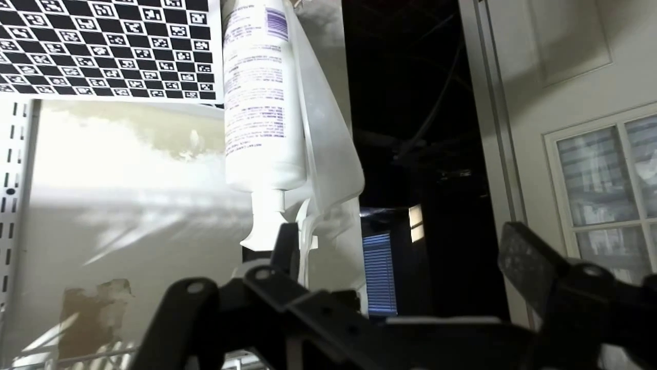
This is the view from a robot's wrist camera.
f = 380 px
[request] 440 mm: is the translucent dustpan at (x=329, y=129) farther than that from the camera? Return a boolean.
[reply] false
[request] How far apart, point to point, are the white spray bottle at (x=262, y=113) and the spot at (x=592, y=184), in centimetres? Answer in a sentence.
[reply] The actual distance between the white spray bottle at (x=262, y=113) and the spot at (x=592, y=184) is close to 123.2 cm.
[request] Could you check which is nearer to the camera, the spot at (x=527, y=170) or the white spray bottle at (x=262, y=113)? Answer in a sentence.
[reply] Between the white spray bottle at (x=262, y=113) and the spot at (x=527, y=170), the nearer to the camera turns out to be the white spray bottle at (x=262, y=113).
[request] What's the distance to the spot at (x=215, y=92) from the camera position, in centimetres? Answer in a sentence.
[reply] From where the picture was taken, the spot at (x=215, y=92) is about 48.8 cm away.
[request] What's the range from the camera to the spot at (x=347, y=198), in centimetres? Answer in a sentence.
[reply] The spot at (x=347, y=198) lies at roughly 35.9 cm from the camera.
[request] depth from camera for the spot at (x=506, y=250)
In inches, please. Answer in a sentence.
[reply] Measured from the camera, the spot at (x=506, y=250) is 6.1 in away.
